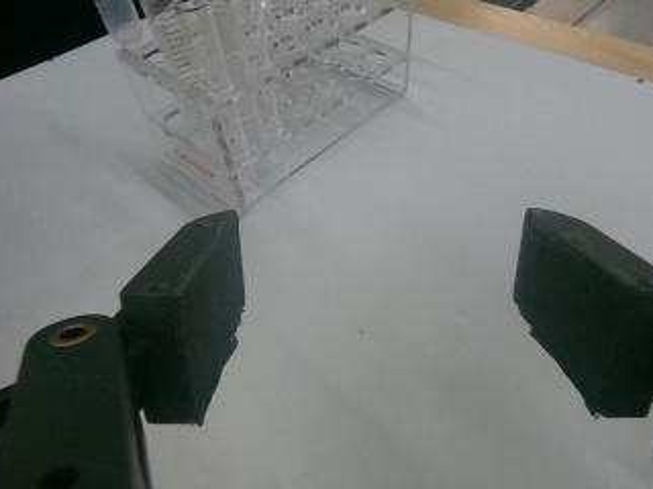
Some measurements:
[request] Roughly how far is the point at (x=94, y=269) from the point at (x=611, y=428) in the actual scene? (in m) Number only.
[reply] 0.248
[request] How far does the camera sit from the point at (x=376, y=314)? (in m) Number only.
[reply] 0.205
[request] Between the point at (x=101, y=357) and the point at (x=647, y=223), which is at greater depth?
[reply] point at (x=647, y=223)
[request] How much distance separates the camera from the point at (x=317, y=304)? (in m) Number only.
[reply] 0.211
[request] camera to the point at (x=15, y=255) distance pls
(in m) Number only.
[reply] 0.247
[request] which one is more distant the point at (x=94, y=269) or the point at (x=611, y=428)
[reply] point at (x=94, y=269)
